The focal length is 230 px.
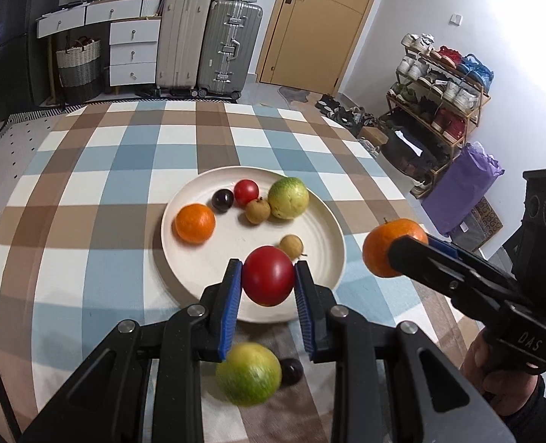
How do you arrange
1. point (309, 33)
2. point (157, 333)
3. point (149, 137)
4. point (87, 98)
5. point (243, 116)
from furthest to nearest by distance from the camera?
point (309, 33) → point (87, 98) → point (243, 116) → point (149, 137) → point (157, 333)

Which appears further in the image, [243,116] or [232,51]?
[232,51]

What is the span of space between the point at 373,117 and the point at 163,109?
208.0 centimetres

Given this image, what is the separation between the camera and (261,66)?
6.754ft

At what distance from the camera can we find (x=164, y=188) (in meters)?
0.311

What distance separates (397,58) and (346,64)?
709mm

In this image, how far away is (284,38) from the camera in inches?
71.85

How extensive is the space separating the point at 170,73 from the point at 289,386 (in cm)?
196.3

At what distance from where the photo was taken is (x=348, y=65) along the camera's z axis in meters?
2.195

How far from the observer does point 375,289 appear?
0.300 meters

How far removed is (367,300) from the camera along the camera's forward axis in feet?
0.938

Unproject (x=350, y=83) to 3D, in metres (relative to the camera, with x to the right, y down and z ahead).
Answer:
(0.937, -1.636, 2.325)

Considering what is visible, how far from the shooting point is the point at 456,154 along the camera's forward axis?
4.099 ft

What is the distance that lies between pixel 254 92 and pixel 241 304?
216.3 centimetres

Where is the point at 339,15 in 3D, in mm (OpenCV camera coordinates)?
(727, -2157, 1656)

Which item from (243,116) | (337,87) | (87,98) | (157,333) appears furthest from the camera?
(337,87)

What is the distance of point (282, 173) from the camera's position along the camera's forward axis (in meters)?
0.407

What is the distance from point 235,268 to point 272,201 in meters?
0.195

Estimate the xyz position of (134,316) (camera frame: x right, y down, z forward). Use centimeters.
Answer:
(-14.1, 10.0, 19.4)

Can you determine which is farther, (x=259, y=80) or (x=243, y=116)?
(x=259, y=80)

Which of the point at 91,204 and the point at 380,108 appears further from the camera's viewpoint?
the point at 380,108

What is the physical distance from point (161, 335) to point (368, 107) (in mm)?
2656

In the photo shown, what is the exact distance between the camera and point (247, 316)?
0.216 m
